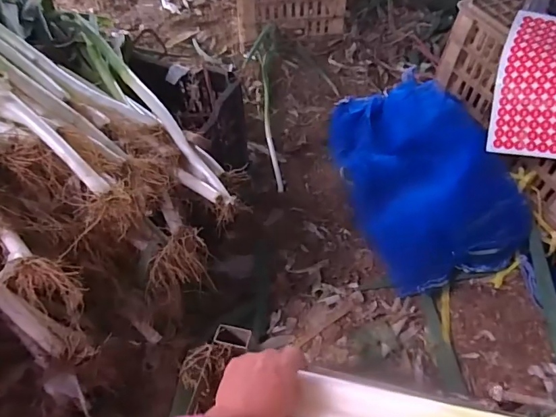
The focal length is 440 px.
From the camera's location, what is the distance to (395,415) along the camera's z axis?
18.01 inches

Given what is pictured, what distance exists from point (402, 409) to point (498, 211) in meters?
0.59

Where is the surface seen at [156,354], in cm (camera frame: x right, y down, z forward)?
(-21.1, 25.5, 76.6)

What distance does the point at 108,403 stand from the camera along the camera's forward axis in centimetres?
68.9

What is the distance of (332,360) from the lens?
0.81 m

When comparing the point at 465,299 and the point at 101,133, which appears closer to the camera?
the point at 101,133

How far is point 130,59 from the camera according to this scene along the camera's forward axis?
95.9 centimetres

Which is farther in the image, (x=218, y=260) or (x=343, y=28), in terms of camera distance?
(x=343, y=28)

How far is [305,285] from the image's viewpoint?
92.0 cm

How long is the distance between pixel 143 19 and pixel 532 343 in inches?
58.14

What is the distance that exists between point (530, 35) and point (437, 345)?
0.64 m

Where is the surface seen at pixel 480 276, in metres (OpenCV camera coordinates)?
(0.420, 0.142, 0.911)

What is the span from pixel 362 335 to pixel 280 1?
0.97 metres

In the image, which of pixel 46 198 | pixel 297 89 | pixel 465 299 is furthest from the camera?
pixel 297 89

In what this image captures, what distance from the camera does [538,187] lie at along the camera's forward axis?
0.96m

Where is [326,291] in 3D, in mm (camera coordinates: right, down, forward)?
(99, 169, 890)

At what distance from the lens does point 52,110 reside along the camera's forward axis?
0.65 metres

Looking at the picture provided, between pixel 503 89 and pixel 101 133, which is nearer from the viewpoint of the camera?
pixel 101 133

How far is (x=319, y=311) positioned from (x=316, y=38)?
90.4 cm

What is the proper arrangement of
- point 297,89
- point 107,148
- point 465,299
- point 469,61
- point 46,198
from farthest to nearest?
point 297,89 > point 469,61 > point 465,299 > point 107,148 > point 46,198

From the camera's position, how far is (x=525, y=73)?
2.840 ft

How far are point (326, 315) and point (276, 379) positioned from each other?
41.8cm

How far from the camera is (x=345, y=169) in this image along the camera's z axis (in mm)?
1075
